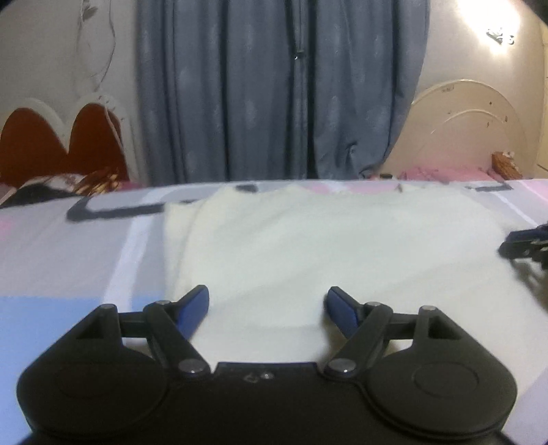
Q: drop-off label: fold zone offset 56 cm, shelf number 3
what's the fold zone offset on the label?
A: 56 cm
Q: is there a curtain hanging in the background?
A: yes, there is
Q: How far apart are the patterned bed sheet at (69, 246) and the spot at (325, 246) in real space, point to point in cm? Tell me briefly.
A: roughly 25.0 cm
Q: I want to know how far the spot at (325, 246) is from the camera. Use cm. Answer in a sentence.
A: It's about 20.2 cm away.
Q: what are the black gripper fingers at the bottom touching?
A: the white cloth, it seems
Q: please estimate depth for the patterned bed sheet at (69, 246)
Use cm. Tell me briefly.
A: 20.0 cm, roughly.
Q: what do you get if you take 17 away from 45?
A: 45 minus 17 is 28.
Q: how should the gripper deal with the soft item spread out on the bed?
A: pinch it gently by an edge and lift slowly so it doesn't bunch up or drag the sheet.
